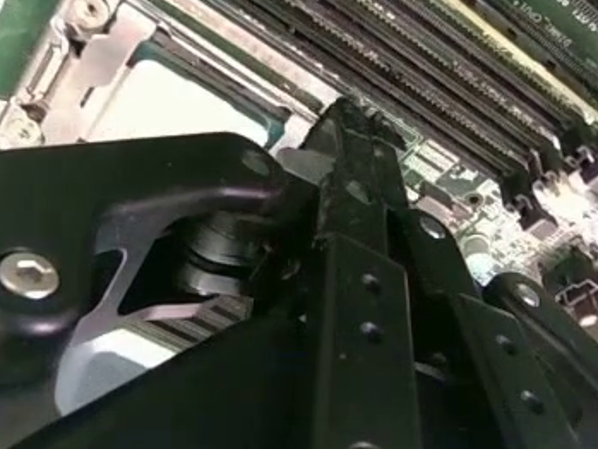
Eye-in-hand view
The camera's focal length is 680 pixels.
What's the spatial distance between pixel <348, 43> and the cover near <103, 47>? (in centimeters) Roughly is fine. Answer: 6
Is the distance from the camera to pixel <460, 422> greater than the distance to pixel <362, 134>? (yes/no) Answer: no
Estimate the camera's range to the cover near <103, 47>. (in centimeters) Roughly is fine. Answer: 16
